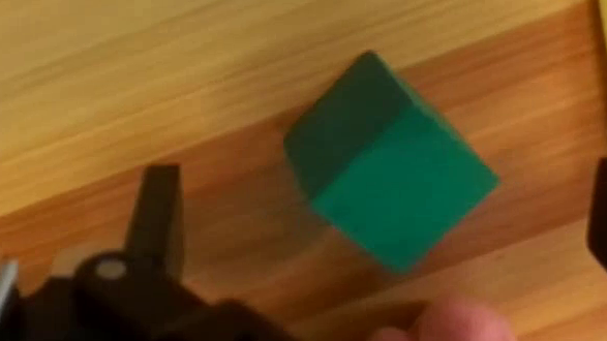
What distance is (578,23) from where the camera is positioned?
0.17 meters

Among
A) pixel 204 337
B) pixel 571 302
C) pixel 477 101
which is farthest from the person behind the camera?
pixel 571 302

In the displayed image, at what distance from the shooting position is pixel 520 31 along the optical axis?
0.565 ft

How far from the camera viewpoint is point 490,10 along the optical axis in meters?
0.17

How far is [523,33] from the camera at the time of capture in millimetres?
173

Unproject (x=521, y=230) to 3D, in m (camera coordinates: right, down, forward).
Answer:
(0.056, 0.015, 0.200)

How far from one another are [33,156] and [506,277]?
12.5 centimetres

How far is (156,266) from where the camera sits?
0.382 ft

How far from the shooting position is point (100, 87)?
16.1cm

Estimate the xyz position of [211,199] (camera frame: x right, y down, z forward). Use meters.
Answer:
(-0.022, 0.007, 0.180)

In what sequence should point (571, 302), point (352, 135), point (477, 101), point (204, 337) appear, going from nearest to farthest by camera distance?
point (204, 337), point (352, 135), point (477, 101), point (571, 302)

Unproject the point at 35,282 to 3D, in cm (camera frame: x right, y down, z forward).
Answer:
(-6.5, 2.7, 18.3)

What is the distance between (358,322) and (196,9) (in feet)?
0.32

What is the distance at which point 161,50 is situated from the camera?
0.16m

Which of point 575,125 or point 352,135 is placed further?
point 575,125

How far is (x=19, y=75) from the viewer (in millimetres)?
157

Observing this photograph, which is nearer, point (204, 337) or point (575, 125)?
point (204, 337)

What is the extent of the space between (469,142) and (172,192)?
80mm

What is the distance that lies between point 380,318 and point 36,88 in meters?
0.11

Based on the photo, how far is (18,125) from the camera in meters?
0.16

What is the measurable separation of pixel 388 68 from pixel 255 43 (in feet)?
0.10

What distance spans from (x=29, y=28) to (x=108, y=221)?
50 mm

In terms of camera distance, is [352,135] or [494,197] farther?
[494,197]
